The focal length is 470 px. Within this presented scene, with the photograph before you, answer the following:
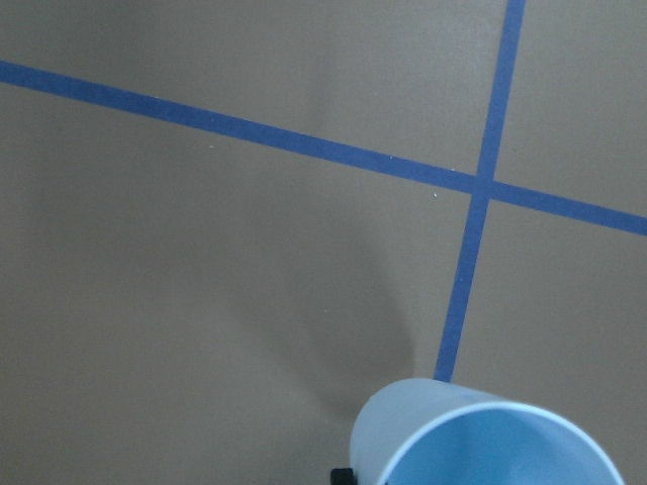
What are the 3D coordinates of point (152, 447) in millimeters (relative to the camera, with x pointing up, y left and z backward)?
(-99, 84, -229)

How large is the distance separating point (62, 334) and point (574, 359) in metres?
0.264

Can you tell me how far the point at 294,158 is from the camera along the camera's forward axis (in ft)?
0.775

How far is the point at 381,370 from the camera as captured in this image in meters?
0.242

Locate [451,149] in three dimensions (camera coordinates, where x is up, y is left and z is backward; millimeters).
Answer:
(50, -67, -246)

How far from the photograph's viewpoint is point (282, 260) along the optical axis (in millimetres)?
236

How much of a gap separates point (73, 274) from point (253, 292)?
0.086 meters

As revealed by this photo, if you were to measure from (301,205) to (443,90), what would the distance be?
0.096 meters

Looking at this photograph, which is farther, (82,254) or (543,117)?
(543,117)

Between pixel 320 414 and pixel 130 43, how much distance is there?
0.206 metres

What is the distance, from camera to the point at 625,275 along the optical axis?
258mm

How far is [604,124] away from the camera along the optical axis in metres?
0.256

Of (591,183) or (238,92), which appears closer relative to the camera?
(238,92)

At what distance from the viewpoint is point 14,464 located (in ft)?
0.728

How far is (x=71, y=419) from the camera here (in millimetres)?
225

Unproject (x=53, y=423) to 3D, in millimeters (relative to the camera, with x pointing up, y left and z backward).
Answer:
(-86, 130, -224)

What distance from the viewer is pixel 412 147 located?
243 mm

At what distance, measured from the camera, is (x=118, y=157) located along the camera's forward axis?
0.227 meters

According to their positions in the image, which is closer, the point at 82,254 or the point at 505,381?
the point at 82,254

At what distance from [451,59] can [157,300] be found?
0.637 ft

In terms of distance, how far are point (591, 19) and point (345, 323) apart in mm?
212
